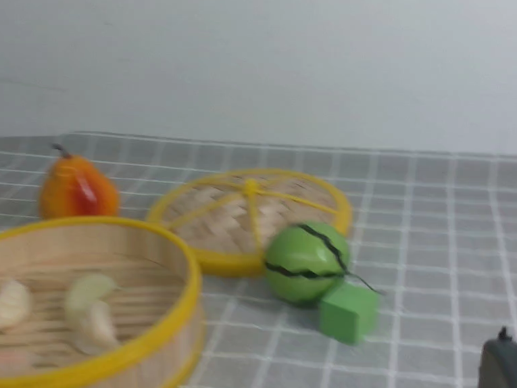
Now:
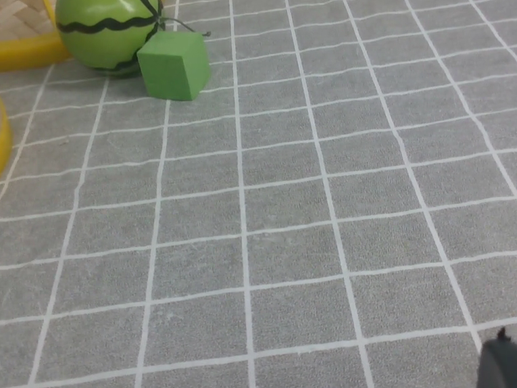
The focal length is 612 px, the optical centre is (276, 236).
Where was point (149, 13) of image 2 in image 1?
[339, 268]
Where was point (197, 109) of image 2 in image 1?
[357, 355]
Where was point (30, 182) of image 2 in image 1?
out of view
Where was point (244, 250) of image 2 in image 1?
out of view
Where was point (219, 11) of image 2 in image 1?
[391, 258]
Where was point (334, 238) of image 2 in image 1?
out of view
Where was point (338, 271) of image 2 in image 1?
out of view
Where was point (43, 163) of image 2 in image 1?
[222, 378]
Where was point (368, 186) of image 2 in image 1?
out of view
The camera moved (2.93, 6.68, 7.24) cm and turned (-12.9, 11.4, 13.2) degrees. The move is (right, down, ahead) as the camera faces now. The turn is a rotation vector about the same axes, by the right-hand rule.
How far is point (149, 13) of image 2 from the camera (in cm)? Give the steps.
In image 1: (339, 268)
Lens distortion: small
Without the rotation = (339, 268) rotated by (12.9, -11.4, -13.2) degrees = (207, 129)
Disparity in y = 129 - 13 = 116 px
Pixels from centre = 129 - 236 = -107 px
Depth = (focal length * move down - pixels from centre * move ahead) / disparity = (612 * 6.68 - (-107) * 7.24) / 116 = (4088.16 - (-774.68)) / 116 = 4862.84 / 116 = 41.9 cm
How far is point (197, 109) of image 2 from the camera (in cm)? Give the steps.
In image 1: (357, 355)
Lens distortion: small
Without the rotation = (357, 355) rotated by (12.9, -11.4, -13.2) degrees = (244, 209)
Disparity in y = 209 - 109 = 100 px
Pixels from centre = 209 - 236 = -27 px
Depth = (focal length * move down - pixels from centre * move ahead) / disparity = (612 * 6.68 - (-27) * 7.24) / 100 = (4088.16 - (-195.48)) / 100 = 4283.64 / 100 = 42.8 cm
